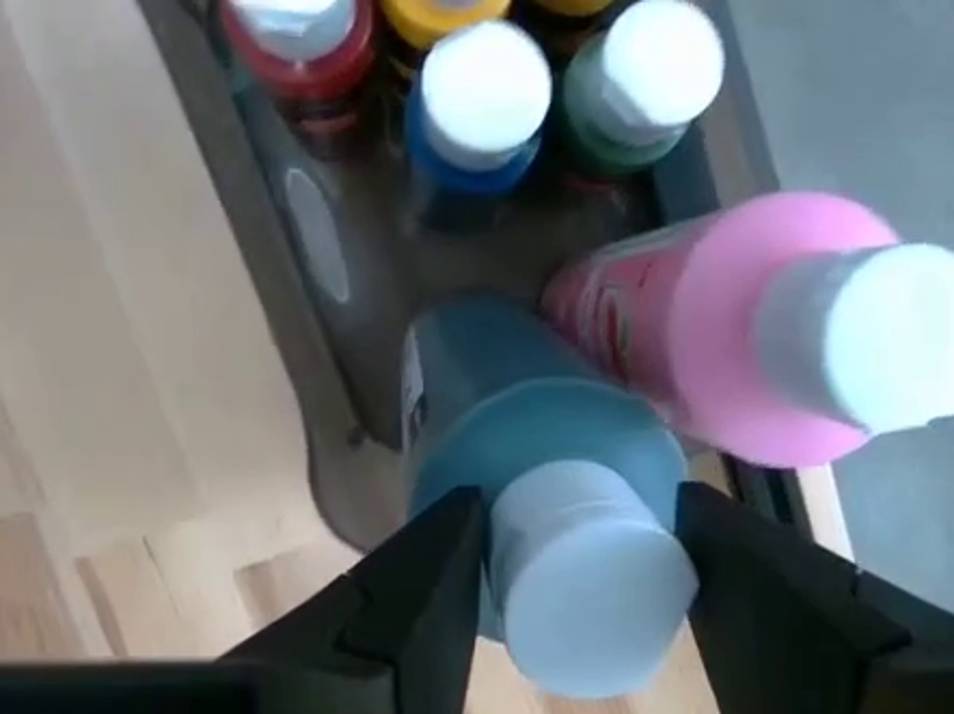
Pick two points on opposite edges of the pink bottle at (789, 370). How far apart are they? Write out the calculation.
Real size ≈ 4.8 cm
Edges: (737, 207), (820, 463)
Apparent size = √((820 - 737)² + (463 - 207)²) = 269 px
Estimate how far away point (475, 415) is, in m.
0.111
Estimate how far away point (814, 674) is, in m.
0.066
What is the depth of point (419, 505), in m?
0.112
